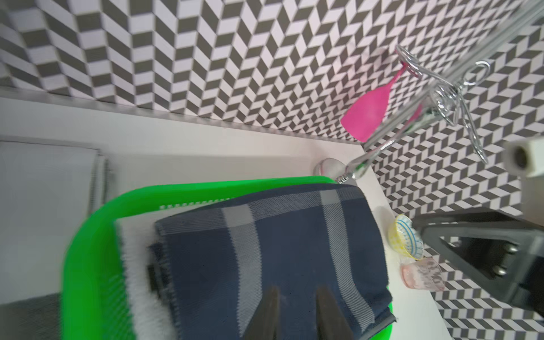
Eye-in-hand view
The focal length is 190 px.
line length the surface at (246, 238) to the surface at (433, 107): 0.376m
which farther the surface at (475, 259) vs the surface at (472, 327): The surface at (472, 327)
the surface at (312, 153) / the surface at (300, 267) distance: 0.396m
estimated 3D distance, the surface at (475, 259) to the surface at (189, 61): 0.447m
